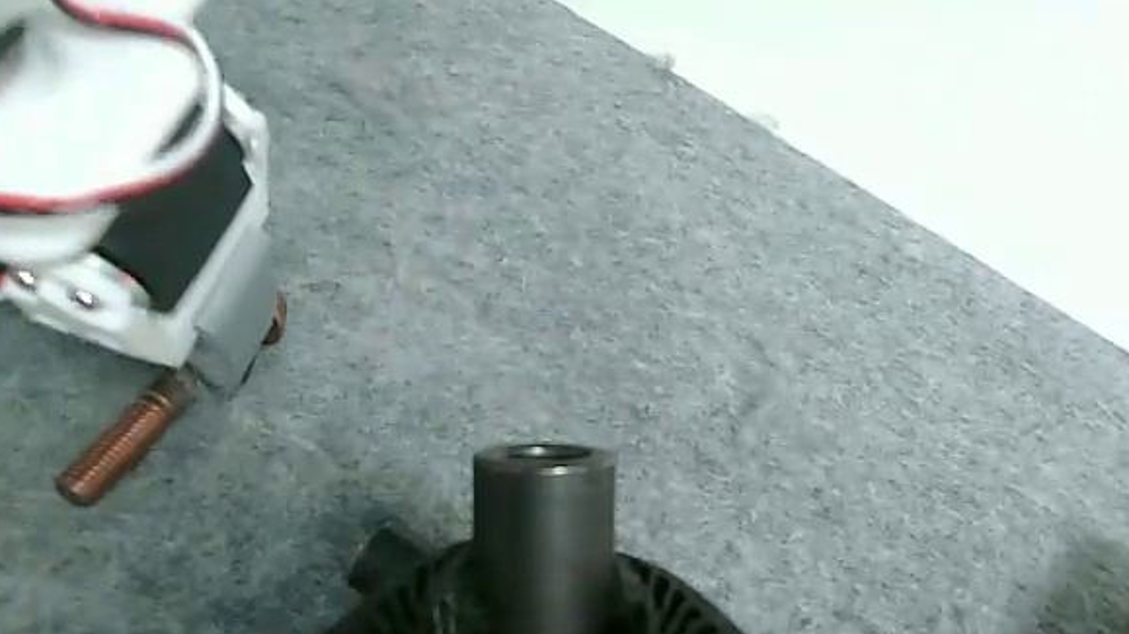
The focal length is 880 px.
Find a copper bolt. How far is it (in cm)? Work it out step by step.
Pixel: (127, 441)
Edges: (68, 498), (191, 378)
Apparent size = sqrt((191 - 68)**2 + (498 - 378)**2) = 172 px
Physical size ~ 3.9 cm
Depth = focal length * physical size / apparent size = 880 * 3.9 / 172 = 20.0 cm
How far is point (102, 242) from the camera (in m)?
0.144
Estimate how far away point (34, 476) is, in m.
0.196
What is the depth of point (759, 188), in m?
0.396
